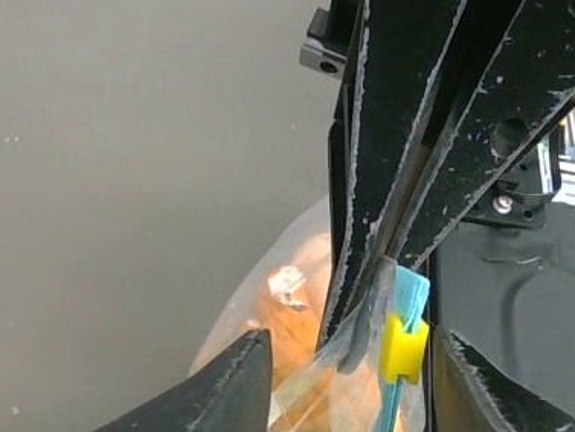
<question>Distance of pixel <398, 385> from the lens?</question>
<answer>13.7 cm</answer>
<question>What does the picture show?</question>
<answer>A clear plastic bag with orange-brown contents and a yellow and light blue clip sits near black metal arms, with dark gripper fingers at the bottom and a plain grey surface behind.</answer>
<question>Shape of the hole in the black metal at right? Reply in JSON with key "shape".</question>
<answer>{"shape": "round"}</answer>
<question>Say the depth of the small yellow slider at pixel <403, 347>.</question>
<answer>13.5 cm</answer>
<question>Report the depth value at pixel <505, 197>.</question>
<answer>41.0 cm</answer>
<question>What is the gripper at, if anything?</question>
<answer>Its dark fingers are on either side of the yellow and blue clip on a clear plastic bag.</answer>
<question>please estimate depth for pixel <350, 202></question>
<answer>14.5 cm</answer>
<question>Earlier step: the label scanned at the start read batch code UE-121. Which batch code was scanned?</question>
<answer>Batch code UE-121</answer>
